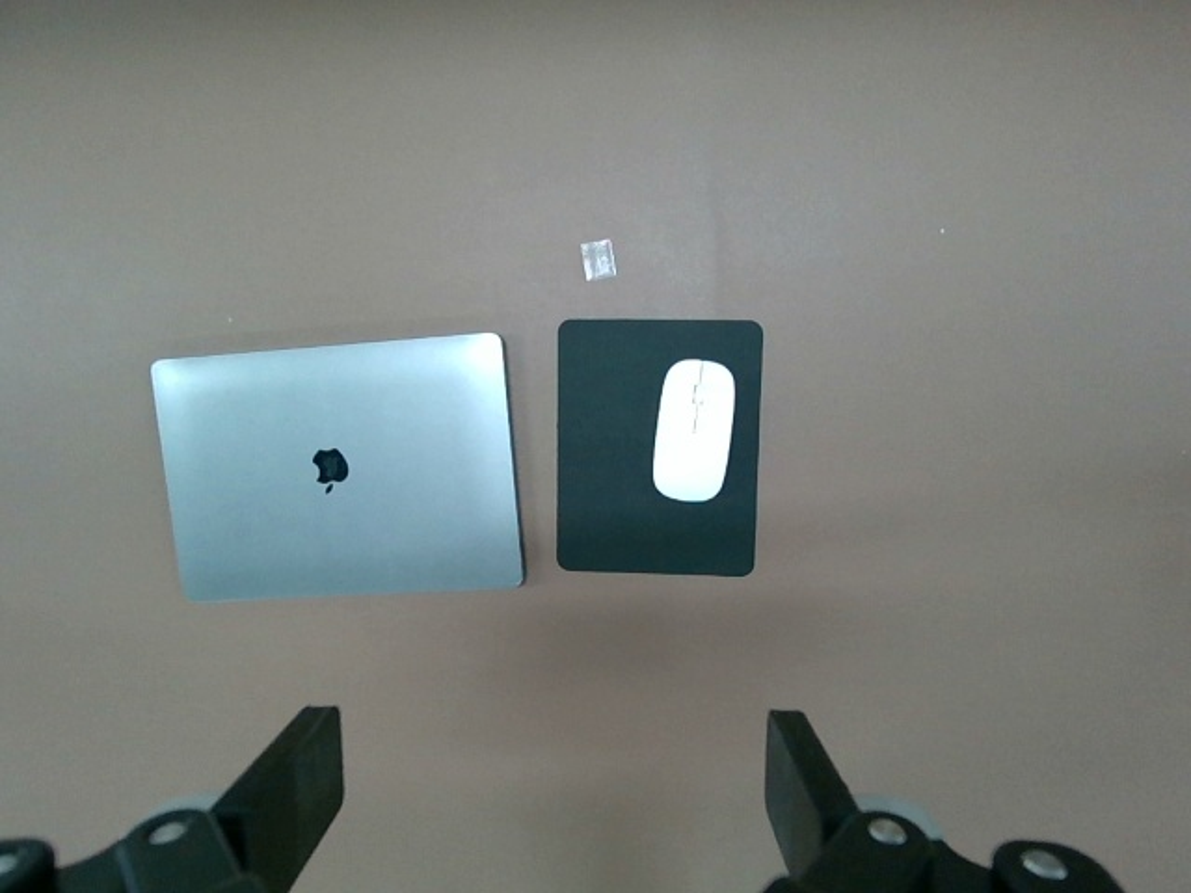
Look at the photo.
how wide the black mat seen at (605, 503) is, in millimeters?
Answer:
Approximately 164 mm.
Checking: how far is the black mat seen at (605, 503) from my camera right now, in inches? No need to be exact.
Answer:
Approximately 24 in.
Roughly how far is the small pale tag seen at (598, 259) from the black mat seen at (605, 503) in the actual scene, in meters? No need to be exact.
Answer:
Approximately 0.20 m.
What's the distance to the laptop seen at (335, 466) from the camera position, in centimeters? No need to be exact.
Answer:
Approximately 61 cm.
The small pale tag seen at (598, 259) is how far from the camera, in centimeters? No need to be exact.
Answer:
Approximately 58 cm.
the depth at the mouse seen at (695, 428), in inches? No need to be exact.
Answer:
Approximately 23 in.
